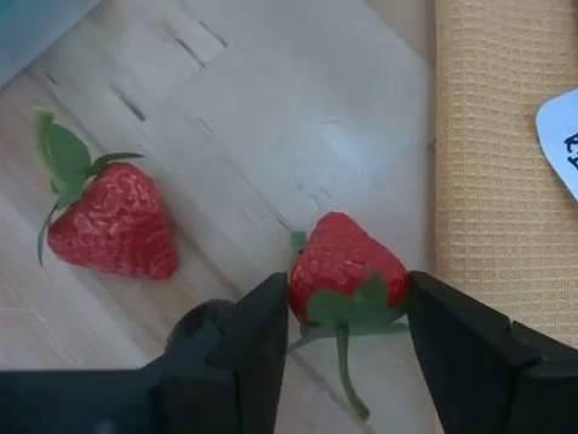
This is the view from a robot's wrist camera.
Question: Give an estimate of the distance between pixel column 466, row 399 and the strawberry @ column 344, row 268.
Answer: 3.9 centimetres.

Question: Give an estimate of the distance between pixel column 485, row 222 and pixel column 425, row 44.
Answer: 6.3 centimetres.

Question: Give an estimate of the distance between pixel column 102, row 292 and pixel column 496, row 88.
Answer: 14.0 centimetres.

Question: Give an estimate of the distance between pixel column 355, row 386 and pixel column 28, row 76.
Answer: 14.8 centimetres.

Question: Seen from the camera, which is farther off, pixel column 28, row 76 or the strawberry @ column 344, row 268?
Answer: Pixel column 28, row 76.

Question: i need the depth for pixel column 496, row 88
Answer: 11.8 centimetres.

